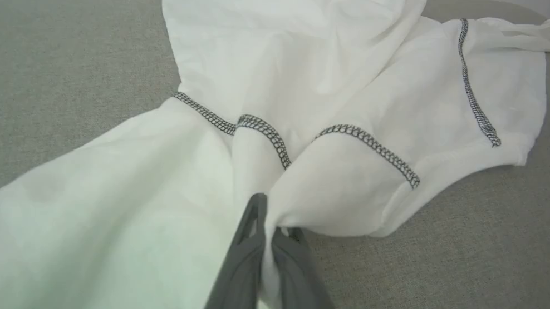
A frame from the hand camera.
> Can you tell how far pixel column 512, row 289 is from the camera?
Options: 0.082 m | 0.158 m | 0.306 m
0.158 m
> At what distance from the camera does pixel column 45, row 3 appear?
Options: 0.127 m | 0.605 m | 0.278 m
0.278 m
> Check the photo: how much farther is pixel column 388, row 7 than pixel column 476, row 267?
Options: 0.198 m | 0.099 m | 0.394 m | 0.050 m
0.099 m
> Can you measure pixel column 476, row 267 to pixel column 45, row 3?
Options: 0.880 m | 1.749 m | 0.443 m | 0.223 m
0.443 m
> does pixel column 176, row 76 exceed 0.52 m in distance from the camera
Options: Yes | No
No
> Where along the depth axis is pixel column 548, row 198, counting from the camera?
Options: 0.899 m | 0.197 m | 0.093 m | 0.421 m
0.197 m
